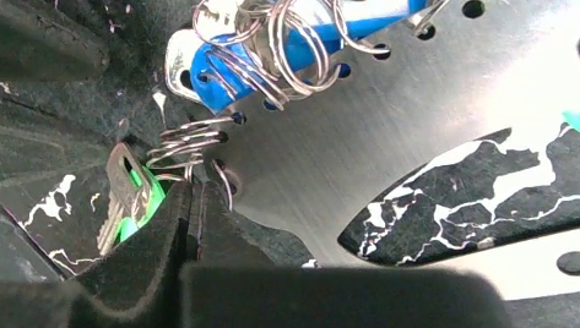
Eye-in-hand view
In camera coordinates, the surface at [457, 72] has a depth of 12.0cm.
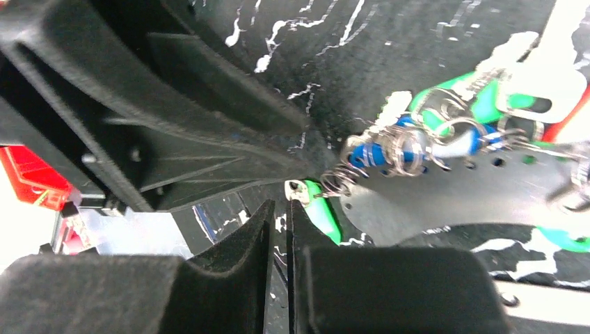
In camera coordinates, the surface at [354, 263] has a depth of 3.3cm.
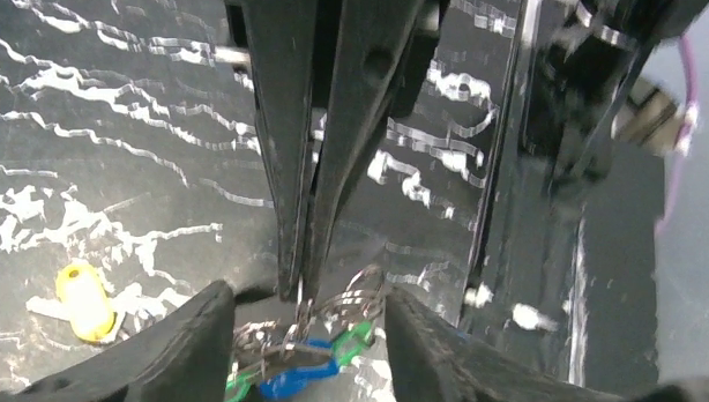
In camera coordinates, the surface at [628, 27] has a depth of 35.9cm.
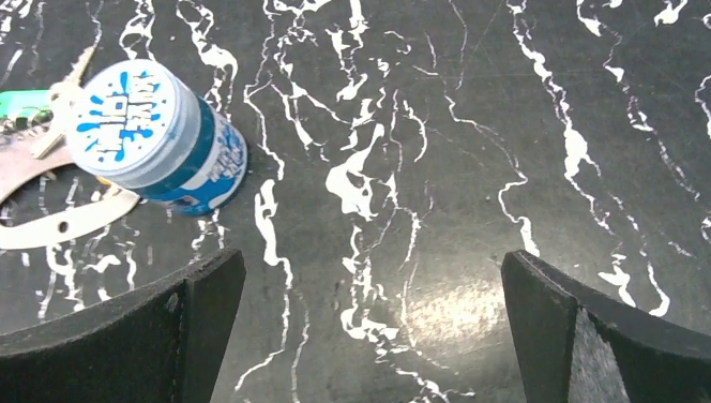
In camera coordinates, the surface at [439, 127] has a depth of 26.7cm.
